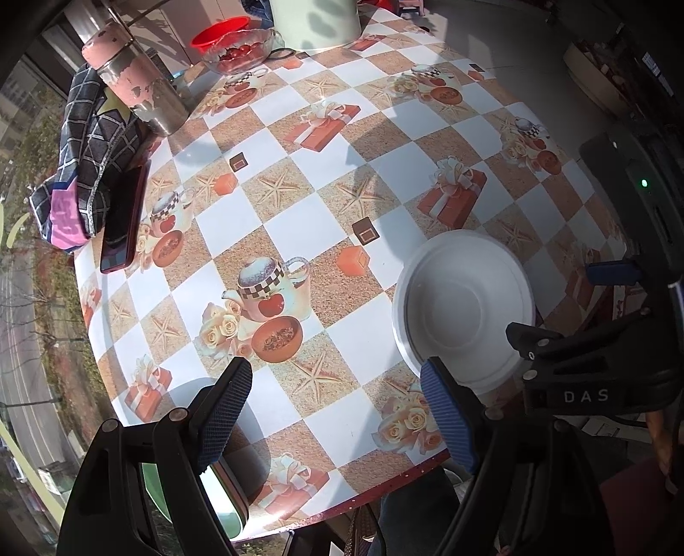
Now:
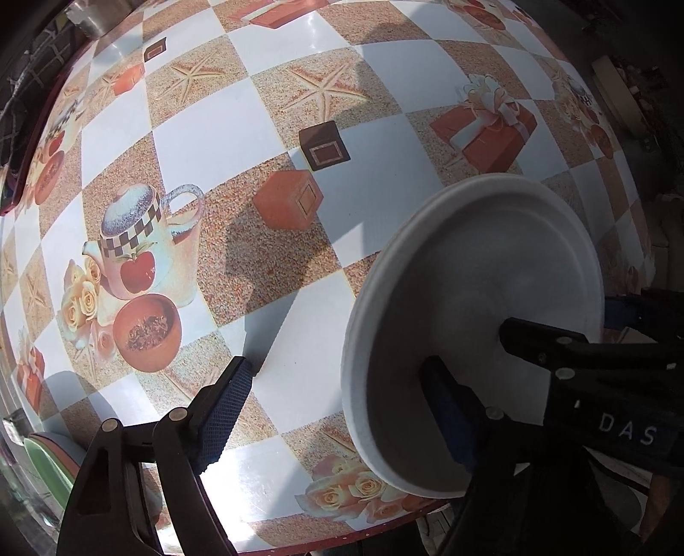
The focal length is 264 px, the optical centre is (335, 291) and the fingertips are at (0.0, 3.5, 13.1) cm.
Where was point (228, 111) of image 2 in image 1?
[310, 214]
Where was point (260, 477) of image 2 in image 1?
[349, 420]
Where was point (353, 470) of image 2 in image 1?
[406, 407]
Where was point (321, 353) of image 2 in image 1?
[379, 334]
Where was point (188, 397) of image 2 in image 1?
[306, 373]
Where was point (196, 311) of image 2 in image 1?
[311, 321]
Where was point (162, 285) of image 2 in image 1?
[289, 310]
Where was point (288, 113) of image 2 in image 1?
[343, 214]
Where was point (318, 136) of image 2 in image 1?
[362, 226]
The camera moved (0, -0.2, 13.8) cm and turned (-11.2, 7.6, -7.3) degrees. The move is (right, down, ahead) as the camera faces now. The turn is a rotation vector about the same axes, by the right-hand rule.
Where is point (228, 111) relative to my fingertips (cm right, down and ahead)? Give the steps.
In image 1: (310, 214)
Lens distortion: too large to triangulate
Depth: about 12.1 cm
Right of the camera: about -6.4 cm
Down from the camera: about -10.8 cm
From the fingertips = (right, down, depth) - fingertips = (-6.4, -10.8, 12.1) - (0.0, 3.5, 13.1) = (-6.4, -14.3, -1.0) cm
If I closed now, would that point be between the fingertips? no
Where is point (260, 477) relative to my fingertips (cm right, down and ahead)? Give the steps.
In image 1: (349, 420)
Lens distortion: too large to triangulate
Depth: about 13.3 cm
Right of the camera: about -4.8 cm
Down from the camera: about 11.9 cm
From the fingertips = (right, down, depth) - fingertips = (-4.8, 11.9, 13.3) - (0.0, 3.5, 13.1) = (-4.8, 8.4, 0.2) cm
If I closed now, would that point be between the fingertips? no
